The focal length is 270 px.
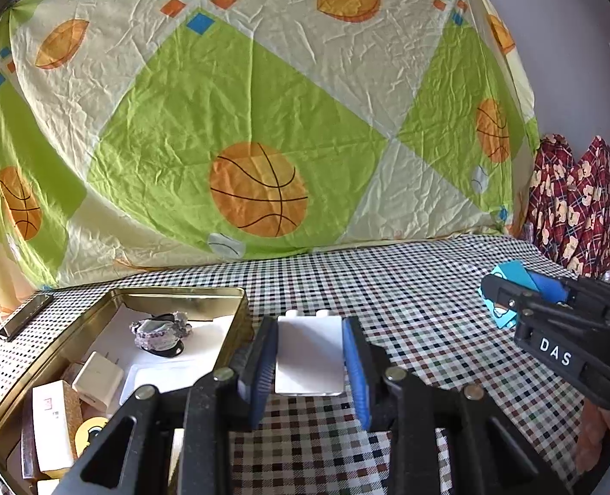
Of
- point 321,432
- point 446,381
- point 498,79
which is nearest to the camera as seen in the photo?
point 321,432

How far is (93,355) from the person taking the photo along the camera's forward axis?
168 millimetres

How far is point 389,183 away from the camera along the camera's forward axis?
45.2 cm

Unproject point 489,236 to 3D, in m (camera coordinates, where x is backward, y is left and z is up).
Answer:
(-0.486, -0.416, 0.030)

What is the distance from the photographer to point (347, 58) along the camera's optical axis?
363mm

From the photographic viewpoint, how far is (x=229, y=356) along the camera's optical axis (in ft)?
0.614

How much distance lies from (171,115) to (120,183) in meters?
0.141

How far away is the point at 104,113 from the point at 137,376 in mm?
397

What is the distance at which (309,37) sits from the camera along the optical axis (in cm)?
33.8

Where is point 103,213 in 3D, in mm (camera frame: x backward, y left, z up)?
(-366, 361, 66)

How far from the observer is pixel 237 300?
0.901 feet

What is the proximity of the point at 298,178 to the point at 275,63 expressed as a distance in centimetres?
19.9

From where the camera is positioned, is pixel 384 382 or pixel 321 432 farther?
pixel 321 432

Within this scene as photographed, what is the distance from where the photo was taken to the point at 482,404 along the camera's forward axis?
5.4cm

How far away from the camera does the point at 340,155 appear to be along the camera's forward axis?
16.37 inches

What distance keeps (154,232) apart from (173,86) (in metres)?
0.247

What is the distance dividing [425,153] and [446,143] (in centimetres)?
6.2

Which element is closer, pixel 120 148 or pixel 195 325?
pixel 195 325

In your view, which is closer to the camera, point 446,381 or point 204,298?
point 446,381

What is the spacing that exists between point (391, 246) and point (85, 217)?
0.592 m

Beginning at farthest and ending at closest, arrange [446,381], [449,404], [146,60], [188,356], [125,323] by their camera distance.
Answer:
[146,60], [125,323], [188,356], [446,381], [449,404]

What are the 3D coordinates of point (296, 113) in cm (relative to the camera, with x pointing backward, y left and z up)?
(-37.8, 1.4, 21.3)

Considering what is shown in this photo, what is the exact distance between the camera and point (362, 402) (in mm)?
71
